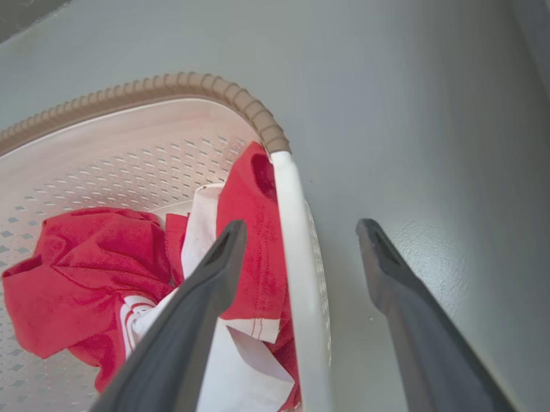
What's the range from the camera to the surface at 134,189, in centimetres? It's roughly 25 centimetres from the lens.
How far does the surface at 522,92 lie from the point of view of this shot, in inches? It's 8 inches away.
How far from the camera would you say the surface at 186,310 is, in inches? The camera is 3 inches from the surface at 186,310.
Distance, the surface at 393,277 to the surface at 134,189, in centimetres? roughly 23 centimetres
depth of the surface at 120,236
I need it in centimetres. The camera is 23 centimetres from the surface at 120,236.
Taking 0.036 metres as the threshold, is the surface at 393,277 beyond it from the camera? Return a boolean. True
